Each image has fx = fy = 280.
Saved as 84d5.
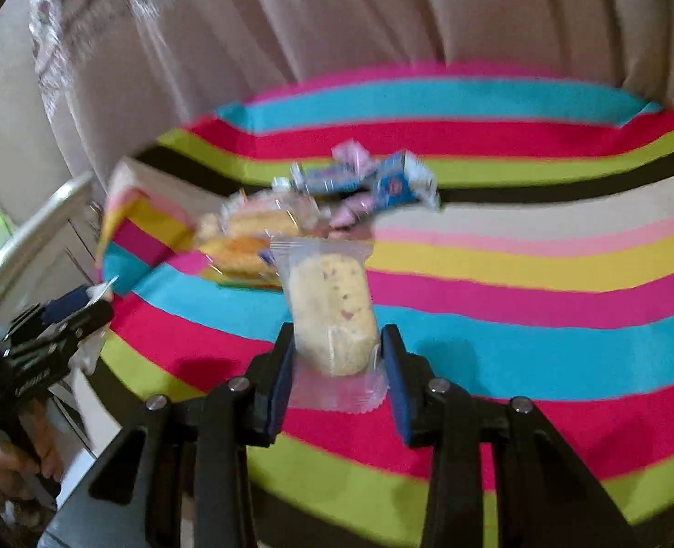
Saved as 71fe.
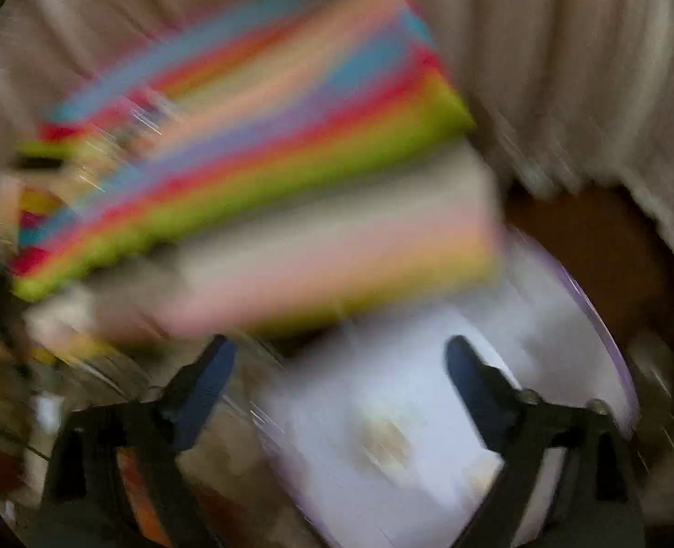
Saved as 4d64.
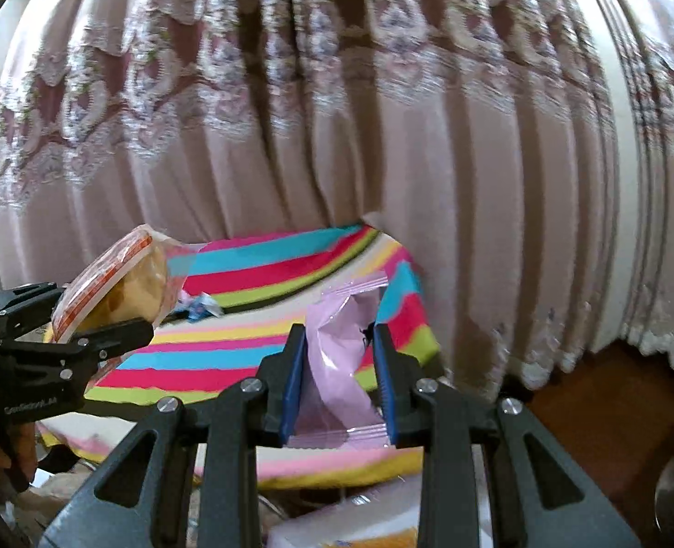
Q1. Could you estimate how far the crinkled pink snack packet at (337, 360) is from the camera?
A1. Seen from the camera, the crinkled pink snack packet at (337, 360) lies at a depth of 0.105 meters.

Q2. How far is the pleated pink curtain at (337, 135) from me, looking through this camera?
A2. In camera coordinates, the pleated pink curtain at (337, 135) has a depth of 0.592 meters.

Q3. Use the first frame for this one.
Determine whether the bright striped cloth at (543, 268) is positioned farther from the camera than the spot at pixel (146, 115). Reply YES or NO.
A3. NO

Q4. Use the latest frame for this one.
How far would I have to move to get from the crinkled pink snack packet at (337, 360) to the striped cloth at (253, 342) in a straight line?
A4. The striped cloth at (253, 342) lies at a distance from the crinkled pink snack packet at (337, 360) of about 0.471 meters.

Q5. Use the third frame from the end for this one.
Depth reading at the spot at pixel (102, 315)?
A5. The distance from the camera to the spot at pixel (102, 315) is 0.149 meters.

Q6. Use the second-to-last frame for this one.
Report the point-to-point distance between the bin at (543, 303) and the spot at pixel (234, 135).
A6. Straight-line distance, the bin at (543, 303) to the spot at pixel (234, 135): 0.466 meters.

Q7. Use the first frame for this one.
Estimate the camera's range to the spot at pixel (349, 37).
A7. The depth at the spot at pixel (349, 37) is 0.320 meters.

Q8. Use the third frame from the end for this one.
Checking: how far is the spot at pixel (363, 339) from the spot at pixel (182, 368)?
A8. Measured in 3D, the distance from the spot at pixel (363, 339) to the spot at pixel (182, 368) is 0.202 meters.

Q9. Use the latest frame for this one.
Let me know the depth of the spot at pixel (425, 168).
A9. Measured from the camera, the spot at pixel (425, 168) is 0.580 meters away.

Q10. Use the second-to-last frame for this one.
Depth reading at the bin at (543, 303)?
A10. The distance between the lens and the bin at (543, 303) is 0.228 meters.

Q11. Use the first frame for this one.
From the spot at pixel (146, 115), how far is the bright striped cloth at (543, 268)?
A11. Straight-line distance, the spot at pixel (146, 115) to the bright striped cloth at (543, 268): 0.764 meters.

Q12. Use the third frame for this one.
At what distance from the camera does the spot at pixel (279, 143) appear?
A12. The spot at pixel (279, 143) appears at a camera distance of 0.631 meters.

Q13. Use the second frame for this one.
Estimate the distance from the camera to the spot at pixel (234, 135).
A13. The spot at pixel (234, 135) appears at a camera distance of 0.375 meters.

